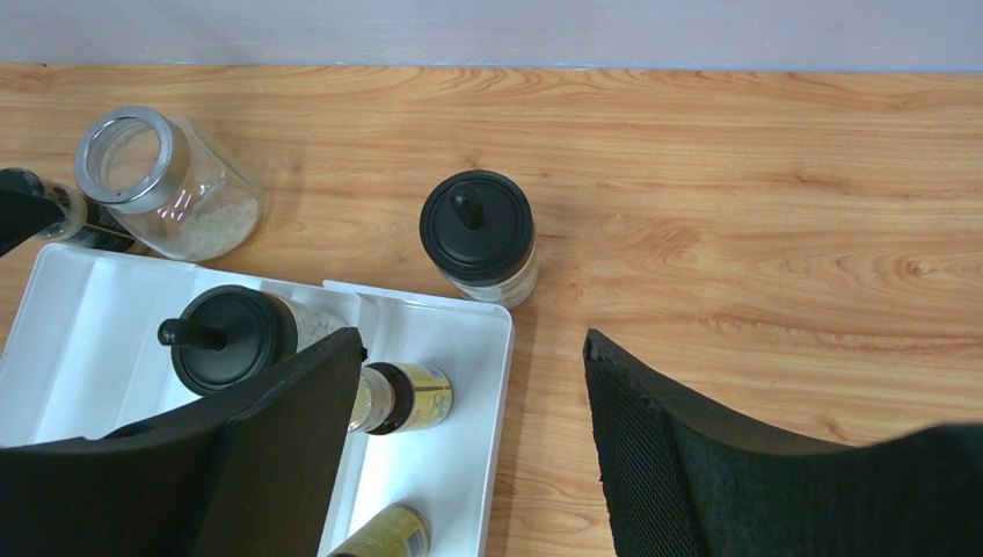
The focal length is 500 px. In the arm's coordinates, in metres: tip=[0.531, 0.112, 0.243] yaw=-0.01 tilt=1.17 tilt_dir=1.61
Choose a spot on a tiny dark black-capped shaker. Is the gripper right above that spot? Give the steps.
Tiny dark black-capped shaker: pixel (475, 217)
Going straight down, the gripper lands at: (515, 390)
Error right in the image ≈ -0.010 m
Error up in the image ≈ 0.077 m
Image right, in the arm's axes = (cos(yaw), sin(yaw)) = (cos(-0.01), sin(-0.01)) = (1.000, -0.010)
Image up, in the arm's axes = (-sin(yaw), cos(yaw)) = (0.010, 1.000)
Move = error right × image right + error up × image up = -0.010 × (1.000, -0.010) + 0.077 × (0.010, 1.000) = (-0.009, 0.077) m
New position = tip + move = (0.531, 0.112) + (-0.009, 0.077) = (0.522, 0.189) m
Distance to move = √((-0.009)² + 0.077²) = 0.078 m
Lined up (within 0.02 m)? 0.078 ≥ 0.02, so no
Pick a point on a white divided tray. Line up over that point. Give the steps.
White divided tray: pixel (87, 371)
Going straight down, the gripper lands at: (515, 390)
Error right in the image ≈ -0.341 m
Error up in the image ≈ 0.016 m
Image right, in the arm's axes = (cos(yaw), sin(yaw)) = (cos(-0.01), sin(-0.01)) = (1.000, -0.010)
Image up, in the arm's axes = (-sin(yaw), cos(yaw)) = (0.010, 1.000)
Move = error right × image right + error up × image up = -0.341 × (1.000, -0.010) + 0.016 × (0.010, 1.000) = (-0.341, 0.019) m
New position = tip + move = (0.531, 0.112) + (-0.341, 0.019) = (0.190, 0.131) m
Distance to move = √((-0.341)² + 0.019²) = 0.342 m
Already lined up (within 0.02 m)? 0.342 ≥ 0.02, so no
